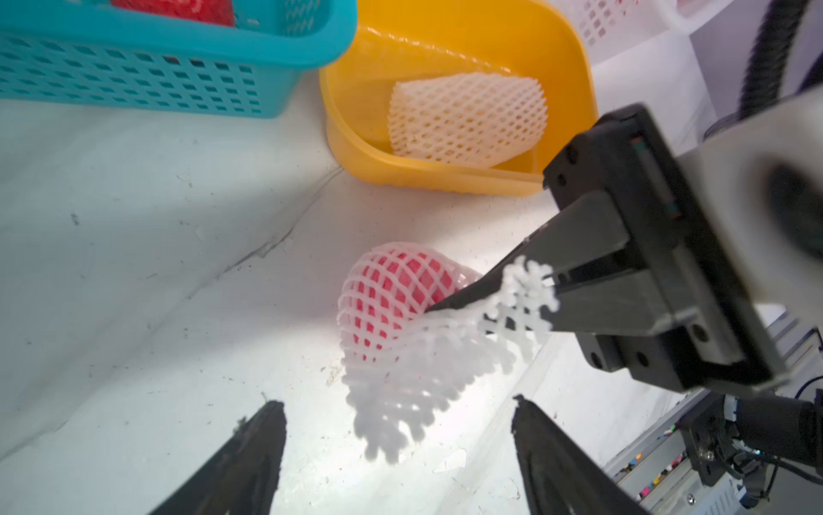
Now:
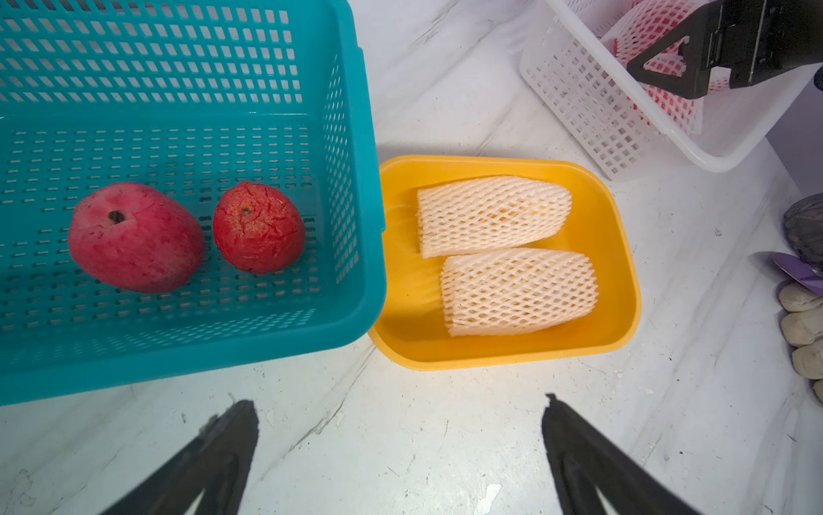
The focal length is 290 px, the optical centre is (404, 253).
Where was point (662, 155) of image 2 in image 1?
[633, 21]
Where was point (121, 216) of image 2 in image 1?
out of view
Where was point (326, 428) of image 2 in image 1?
[273, 251]
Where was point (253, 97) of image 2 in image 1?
out of view
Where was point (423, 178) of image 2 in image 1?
out of view
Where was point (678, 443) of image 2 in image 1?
hidden
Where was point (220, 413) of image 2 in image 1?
[131, 220]
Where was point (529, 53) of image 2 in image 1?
out of view
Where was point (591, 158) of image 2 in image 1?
hidden
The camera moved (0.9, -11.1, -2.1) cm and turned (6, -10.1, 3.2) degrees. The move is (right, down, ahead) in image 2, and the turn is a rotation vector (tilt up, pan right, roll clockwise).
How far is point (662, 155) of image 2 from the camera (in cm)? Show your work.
Same point in image 1: (633, 21)
Lens distortion: small, but non-square pixels can throw off triangulation
Estimated depth: about 29.0 cm
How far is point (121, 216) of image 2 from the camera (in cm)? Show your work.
Same point in image 1: out of view, so can't triangulate
Estimated depth: about 19.4 cm
